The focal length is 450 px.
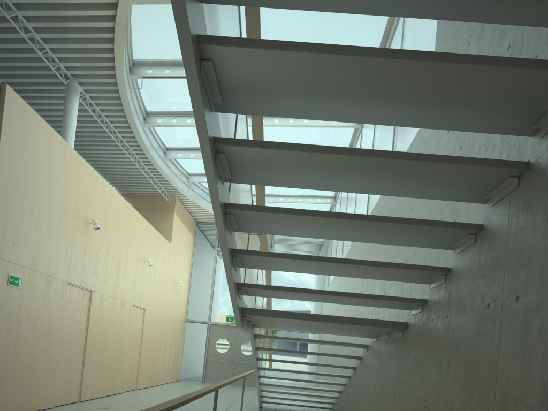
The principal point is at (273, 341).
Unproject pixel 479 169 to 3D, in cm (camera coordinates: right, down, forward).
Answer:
(100, -83, 221)

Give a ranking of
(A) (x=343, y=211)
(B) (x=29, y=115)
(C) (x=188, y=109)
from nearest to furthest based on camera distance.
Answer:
(B) (x=29, y=115) → (C) (x=188, y=109) → (A) (x=343, y=211)

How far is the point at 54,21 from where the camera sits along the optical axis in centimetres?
599

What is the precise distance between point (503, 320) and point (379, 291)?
335cm

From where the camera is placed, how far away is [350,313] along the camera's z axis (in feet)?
26.5

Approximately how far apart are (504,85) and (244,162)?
1.22 meters

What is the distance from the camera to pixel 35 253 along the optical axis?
6370 millimetres

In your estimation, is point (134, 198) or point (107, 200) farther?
point (134, 198)

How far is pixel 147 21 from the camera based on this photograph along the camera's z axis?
663cm

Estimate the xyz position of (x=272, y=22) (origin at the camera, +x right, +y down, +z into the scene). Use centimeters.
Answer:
(-2, -464, 660)

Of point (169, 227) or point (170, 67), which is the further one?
point (169, 227)

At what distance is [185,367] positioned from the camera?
16.0 metres

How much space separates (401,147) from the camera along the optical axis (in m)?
5.25

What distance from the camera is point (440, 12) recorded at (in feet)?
5.46

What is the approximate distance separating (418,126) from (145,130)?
344 inches

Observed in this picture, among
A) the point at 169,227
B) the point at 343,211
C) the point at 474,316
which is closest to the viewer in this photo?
the point at 474,316

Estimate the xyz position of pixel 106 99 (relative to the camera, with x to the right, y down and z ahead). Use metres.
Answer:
(-2.93, -4.22, 7.94)

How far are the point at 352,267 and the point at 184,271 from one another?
12.5 m

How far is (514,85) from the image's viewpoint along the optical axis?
1794mm

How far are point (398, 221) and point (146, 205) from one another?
39.2 ft

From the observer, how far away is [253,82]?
194 centimetres

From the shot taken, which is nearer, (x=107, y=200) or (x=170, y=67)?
(x=170, y=67)

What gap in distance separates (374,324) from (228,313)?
12.2 metres
